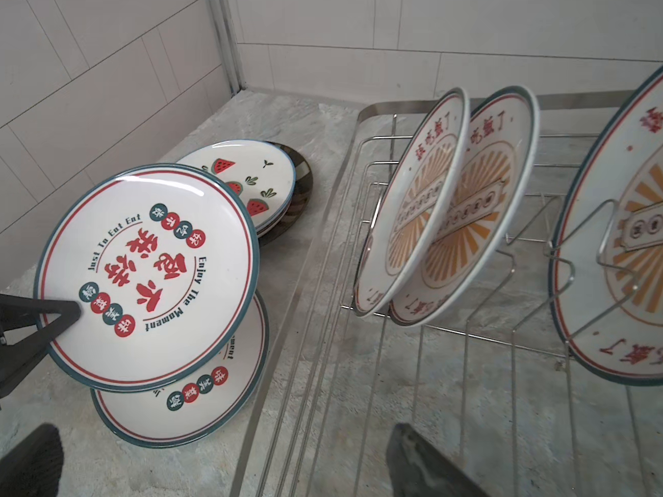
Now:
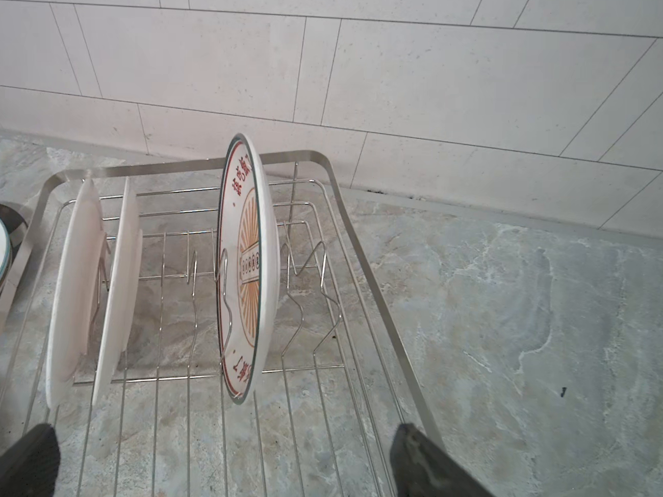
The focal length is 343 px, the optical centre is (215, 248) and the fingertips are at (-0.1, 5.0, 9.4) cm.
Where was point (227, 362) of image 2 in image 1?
[581, 343]
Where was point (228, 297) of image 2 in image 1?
[576, 270]
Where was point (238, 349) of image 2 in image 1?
[608, 331]
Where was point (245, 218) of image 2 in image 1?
[660, 165]
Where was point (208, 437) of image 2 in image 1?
[527, 424]
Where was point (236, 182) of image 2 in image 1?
[657, 113]
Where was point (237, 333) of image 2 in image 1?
[602, 312]
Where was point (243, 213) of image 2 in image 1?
[654, 157]
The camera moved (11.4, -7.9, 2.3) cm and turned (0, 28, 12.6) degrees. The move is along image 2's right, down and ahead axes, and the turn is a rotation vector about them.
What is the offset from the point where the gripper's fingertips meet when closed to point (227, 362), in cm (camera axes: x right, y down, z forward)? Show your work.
Same point in image 1: (581, 343)
Lens distortion: small
Without the rotation = (581, 343) rotated by (0, -28, -12.6) degrees = (340, 272)
Disparity in x = 340 - 227 = 113 px
Pixels from centre = 340 - 215 = 125 px
Depth = (focal length × move right - pixels from centre × move ahead) / disparity = (343 × 11.4 - 125 × 2.3) / 113 = (3910.2 - 287.5) / 113 = 3622.7 / 113 = 32.1 cm
Right of the camera ≈ 1.2 cm
Down from the camera ≈ 10.0 cm
From the fingertips = (right, down, depth) - fingertips = (1.2, 10.0, 32.1) - (-0.1, 5.0, 9.4) = (1.3, 5.0, 22.7) cm
Between the fingers? no
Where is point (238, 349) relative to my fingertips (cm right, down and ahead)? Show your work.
Same point in image 1: (608, 331)
Lens distortion: small
Without the rotation = (608, 331) rotated by (0, -28, -12.6) degrees = (352, 260)
Disparity in x = 352 - 238 = 114 px
Pixels from centre = 352 - 215 = 137 px
Depth = (focal length × move right - pixels from centre × move ahead) / disparity = (343 × 11.4 - 137 × 2.3) / 114 = (3910.2 - 315.1) / 114 = 3595.1 / 114 = 31.5 cm
Right of the camera ≈ 2.2 cm
Down from the camera ≈ 8.7 cm
From the fingertips = (right, down, depth) - fingertips = (2.2, 8.7, 31.5) - (-0.1, 5.0, 9.4) = (2.3, 3.7, 22.1) cm
Between the fingers? no
